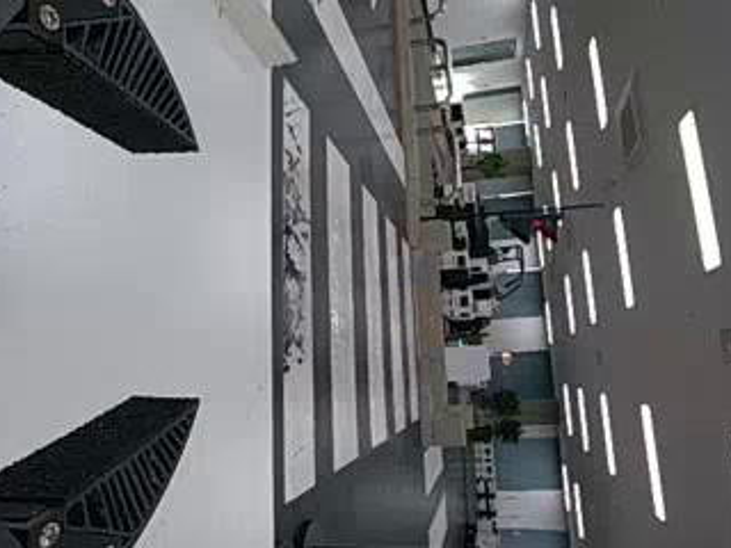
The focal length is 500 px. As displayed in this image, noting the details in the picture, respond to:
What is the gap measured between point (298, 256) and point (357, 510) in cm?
191.0

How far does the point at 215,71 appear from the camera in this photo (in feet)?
1.89

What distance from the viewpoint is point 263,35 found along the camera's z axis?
2.173ft

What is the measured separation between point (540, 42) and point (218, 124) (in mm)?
11903

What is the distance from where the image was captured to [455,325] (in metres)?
10.28

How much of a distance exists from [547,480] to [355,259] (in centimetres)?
1180.8

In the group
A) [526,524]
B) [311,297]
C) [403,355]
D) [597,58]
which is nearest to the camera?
[311,297]

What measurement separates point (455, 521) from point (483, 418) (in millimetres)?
4930

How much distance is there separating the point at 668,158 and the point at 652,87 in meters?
0.78

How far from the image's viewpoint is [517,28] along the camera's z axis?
12.37 m

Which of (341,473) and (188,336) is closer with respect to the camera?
(188,336)

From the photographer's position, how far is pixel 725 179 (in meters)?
3.40

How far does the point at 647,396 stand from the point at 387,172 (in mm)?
3905

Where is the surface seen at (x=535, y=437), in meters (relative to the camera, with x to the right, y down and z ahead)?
(4.593, 4.416, 13.307)

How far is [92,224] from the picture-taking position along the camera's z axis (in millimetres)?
379

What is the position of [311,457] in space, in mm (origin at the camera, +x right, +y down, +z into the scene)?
(-296, 1016, 2742)

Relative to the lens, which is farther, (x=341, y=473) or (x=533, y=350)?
(x=533, y=350)

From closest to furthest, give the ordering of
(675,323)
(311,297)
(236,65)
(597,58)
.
(236,65) → (311,297) → (675,323) → (597,58)

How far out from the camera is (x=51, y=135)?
35.0 cm

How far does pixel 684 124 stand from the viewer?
3.92 m

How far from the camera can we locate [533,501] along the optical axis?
42.861ft

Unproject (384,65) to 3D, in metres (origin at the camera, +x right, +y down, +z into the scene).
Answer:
(0.235, -2.540, 5.993)

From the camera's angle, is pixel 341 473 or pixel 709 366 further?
pixel 709 366
